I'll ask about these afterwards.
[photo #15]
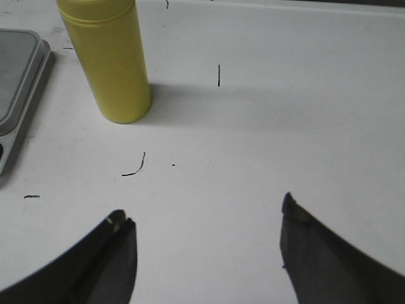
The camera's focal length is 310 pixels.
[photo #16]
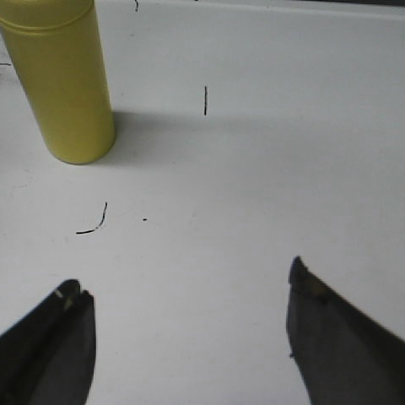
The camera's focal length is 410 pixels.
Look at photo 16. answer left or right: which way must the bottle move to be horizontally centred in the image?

right

